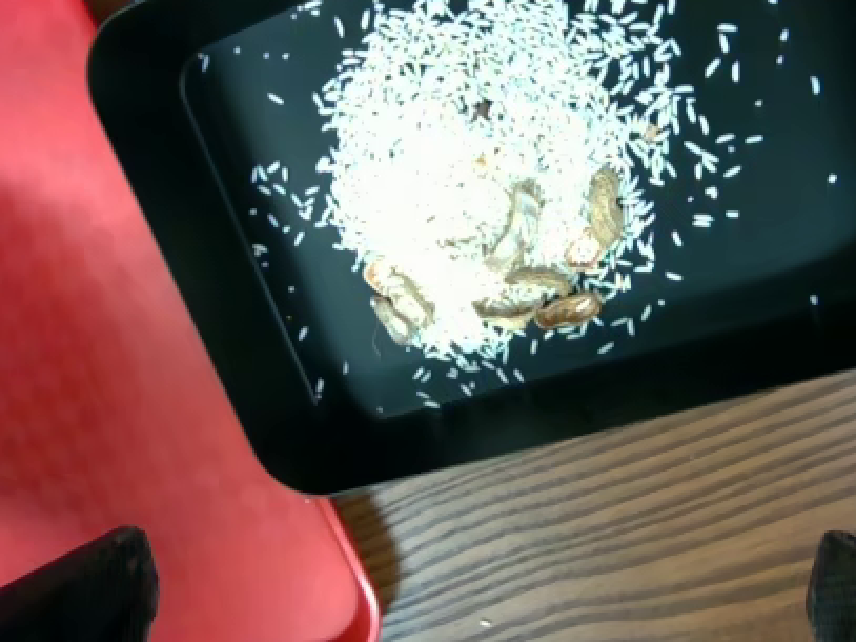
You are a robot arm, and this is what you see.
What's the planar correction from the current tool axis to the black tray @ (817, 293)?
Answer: Move 12.2 cm right and 2.7 cm down.
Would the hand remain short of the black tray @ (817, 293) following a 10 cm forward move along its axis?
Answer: yes
